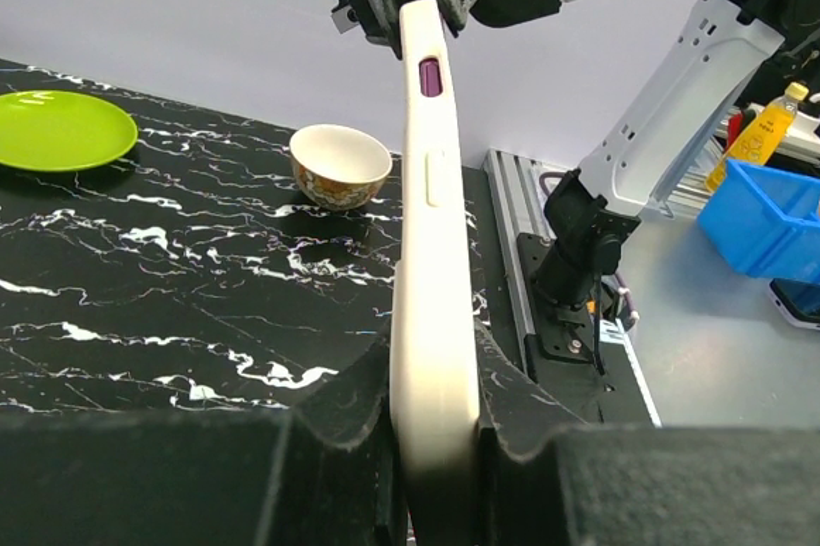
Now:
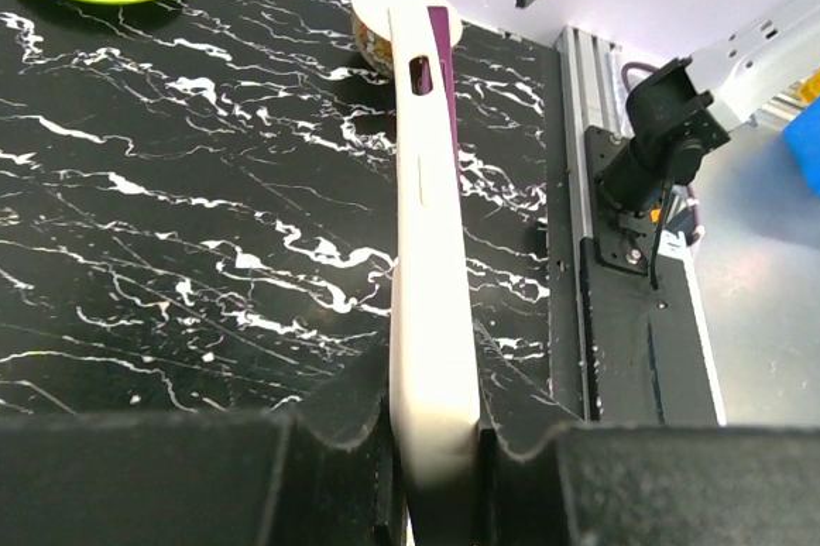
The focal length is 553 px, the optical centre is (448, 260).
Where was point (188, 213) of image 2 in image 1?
[141, 353]
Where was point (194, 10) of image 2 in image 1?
[145, 169]
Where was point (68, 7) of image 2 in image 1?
[27, 178]
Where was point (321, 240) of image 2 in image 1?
[273, 364]
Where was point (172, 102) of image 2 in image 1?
[125, 251]
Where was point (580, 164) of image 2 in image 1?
[516, 268]
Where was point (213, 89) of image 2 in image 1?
[165, 236]
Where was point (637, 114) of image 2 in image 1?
[555, 219]
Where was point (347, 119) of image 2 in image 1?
[293, 250]
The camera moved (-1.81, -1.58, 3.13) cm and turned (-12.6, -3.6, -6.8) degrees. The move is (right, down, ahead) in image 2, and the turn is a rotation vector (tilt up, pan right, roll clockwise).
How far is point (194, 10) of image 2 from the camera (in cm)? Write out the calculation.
Same point in image 1: (145, 169)
Lens distortion: small
Without the rotation = (145, 169) rotated by (12.6, 3.6, 6.8) degrees = (190, 7)
Shift in x = 190 - 194 = -4 px, too small to triangulate
Depth ≈ 54.2 cm
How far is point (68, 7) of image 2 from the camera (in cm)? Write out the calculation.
Same point in image 1: (27, 178)
Lens distortion: small
Without the rotation = (27, 178) rotated by (12.6, 3.6, 6.8) degrees = (73, 5)
Shift in x = 73 - 68 = 5 px, too small to triangulate
Depth ≈ 48.9 cm
